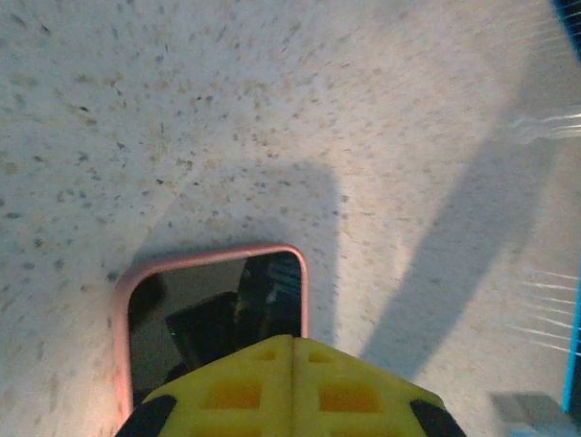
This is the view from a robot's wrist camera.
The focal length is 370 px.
Measured from the camera, pixel (570, 37) is 16.3 in away.
Comparing pixel (422, 317) and the phone case at (210, 258), the more distant object is pixel (422, 317).
The vector from pixel (422, 317) to the phone case at (210, 258) has a length of 6.5 in.
Out of pixel (82, 49) and pixel (567, 302), the one further from the camera is pixel (567, 302).
Pixel (417, 355) is at a depth of 9.5 in.
The scene depth at pixel (245, 287) is 5.6 in.
The depth of pixel (101, 179) is 4.4 in.
